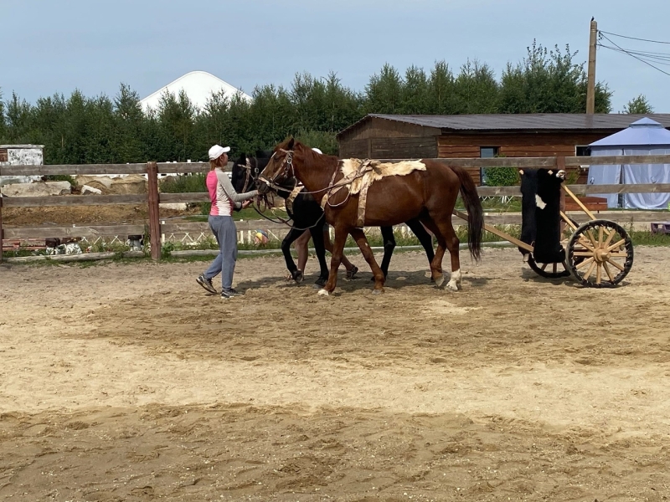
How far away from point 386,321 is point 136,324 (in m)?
2.57

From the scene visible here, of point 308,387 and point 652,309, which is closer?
point 308,387

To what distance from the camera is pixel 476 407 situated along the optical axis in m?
5.45

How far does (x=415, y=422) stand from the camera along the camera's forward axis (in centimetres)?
510

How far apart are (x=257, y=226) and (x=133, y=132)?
32.0m

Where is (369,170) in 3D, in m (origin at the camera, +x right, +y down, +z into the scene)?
(0.43, -1.00, 10.23)

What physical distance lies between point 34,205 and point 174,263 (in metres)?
2.47

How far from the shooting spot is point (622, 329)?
306 inches

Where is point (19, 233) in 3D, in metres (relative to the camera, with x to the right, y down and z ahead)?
(-5.20, -0.28, 13.61)

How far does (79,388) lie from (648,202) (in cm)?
2265

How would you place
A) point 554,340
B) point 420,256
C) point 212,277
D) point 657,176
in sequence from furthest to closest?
point 657,176 → point 420,256 → point 212,277 → point 554,340

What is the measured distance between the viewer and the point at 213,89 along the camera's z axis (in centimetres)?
5925

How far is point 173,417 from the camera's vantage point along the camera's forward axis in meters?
5.35

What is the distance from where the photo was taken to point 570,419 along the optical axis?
5.14 m

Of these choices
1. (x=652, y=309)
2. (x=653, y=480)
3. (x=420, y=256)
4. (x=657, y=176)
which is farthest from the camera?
(x=657, y=176)

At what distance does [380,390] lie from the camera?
19.4 feet

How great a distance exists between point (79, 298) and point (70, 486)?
20.9ft

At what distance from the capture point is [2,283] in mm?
11617

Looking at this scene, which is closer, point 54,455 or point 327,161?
point 54,455

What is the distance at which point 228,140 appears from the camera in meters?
43.8

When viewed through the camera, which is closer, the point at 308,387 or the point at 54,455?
the point at 54,455

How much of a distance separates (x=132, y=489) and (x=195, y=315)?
15.9ft

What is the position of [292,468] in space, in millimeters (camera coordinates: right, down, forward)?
(-223, 1147, 4355)
